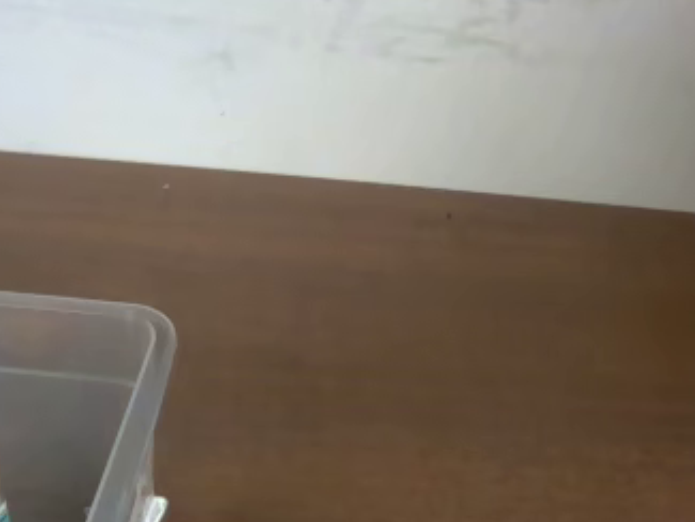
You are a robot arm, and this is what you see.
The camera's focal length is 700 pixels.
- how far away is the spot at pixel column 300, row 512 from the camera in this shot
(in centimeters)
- ~30.8 centimeters
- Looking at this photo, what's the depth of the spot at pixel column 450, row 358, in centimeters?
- ~42.0 centimeters
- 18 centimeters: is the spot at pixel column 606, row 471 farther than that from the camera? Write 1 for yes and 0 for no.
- 1
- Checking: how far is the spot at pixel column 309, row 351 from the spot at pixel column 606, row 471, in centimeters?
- ~17.3 centimeters
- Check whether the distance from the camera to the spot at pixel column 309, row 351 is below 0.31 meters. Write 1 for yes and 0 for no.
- 0
